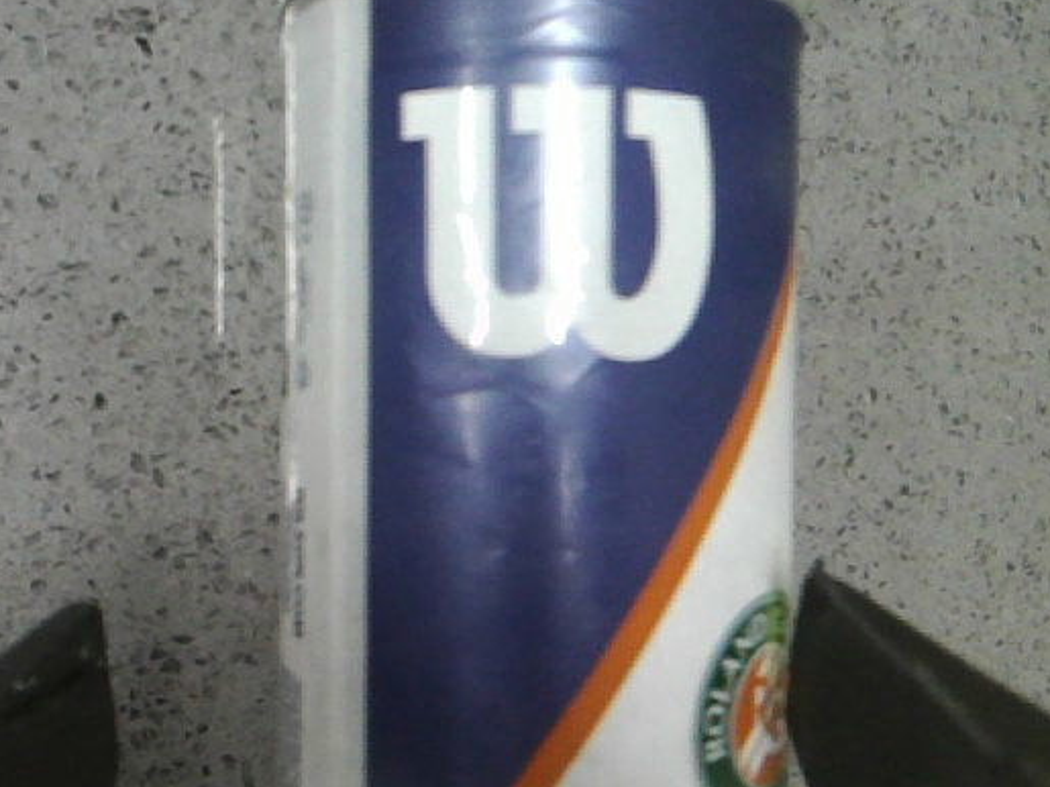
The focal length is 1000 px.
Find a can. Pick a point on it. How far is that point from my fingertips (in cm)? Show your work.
Where the fingertips would meet: at (459, 665), depth ~ 11.7 cm
Can: at (543, 119), depth ~ 10.4 cm
Forward = object depth - fingertip depth = 10.4 - 11.7 = -1.3 cm
Right of the fingertips ~ 0.8 cm
Down from the fingertips ~ -6.0 cm
Distance = sqrt(forward**2 + right**2 + down**2) = sqrt((-1.3)**2 + 0.8**2 + (-6.0)**2) = 6.2 cm
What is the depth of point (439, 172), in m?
0.105
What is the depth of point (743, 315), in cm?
11.2
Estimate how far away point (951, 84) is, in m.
0.225
